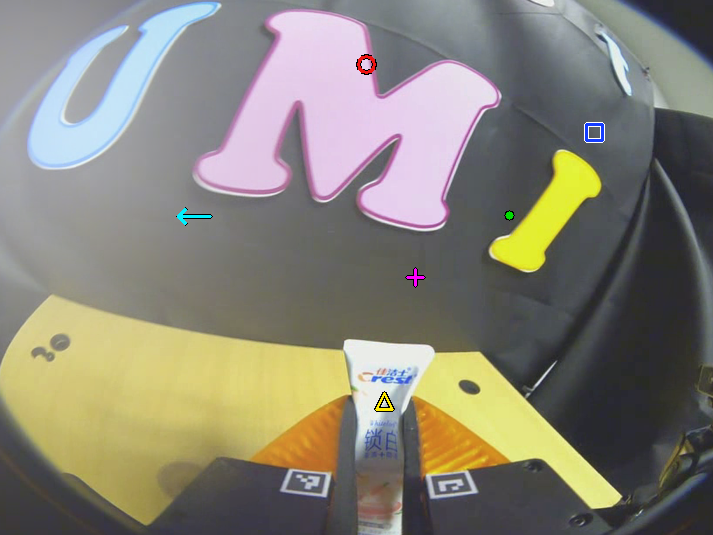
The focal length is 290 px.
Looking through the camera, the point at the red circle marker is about 26 cm away.
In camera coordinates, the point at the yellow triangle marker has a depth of 12 cm.
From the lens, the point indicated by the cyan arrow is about 31 cm away.
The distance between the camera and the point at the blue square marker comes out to 35 cm.
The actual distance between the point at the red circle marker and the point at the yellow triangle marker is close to 38 cm.
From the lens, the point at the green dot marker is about 43 cm away.
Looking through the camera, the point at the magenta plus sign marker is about 46 cm away.
